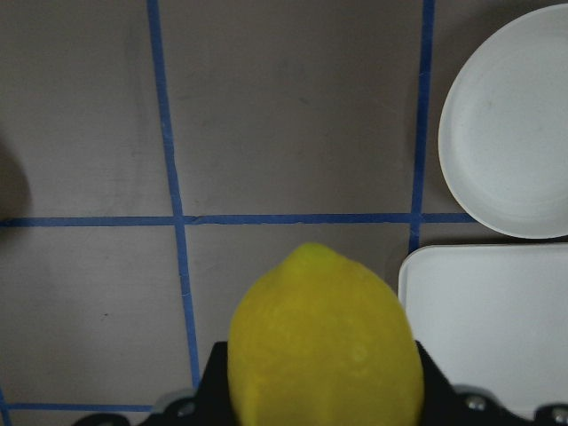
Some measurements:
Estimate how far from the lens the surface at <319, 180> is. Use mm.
396mm
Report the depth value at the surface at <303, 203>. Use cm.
40.5cm
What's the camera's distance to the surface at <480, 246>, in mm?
408mm
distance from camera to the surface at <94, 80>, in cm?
37.4cm
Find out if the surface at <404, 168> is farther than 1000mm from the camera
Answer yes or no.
No
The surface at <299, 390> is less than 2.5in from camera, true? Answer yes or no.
No
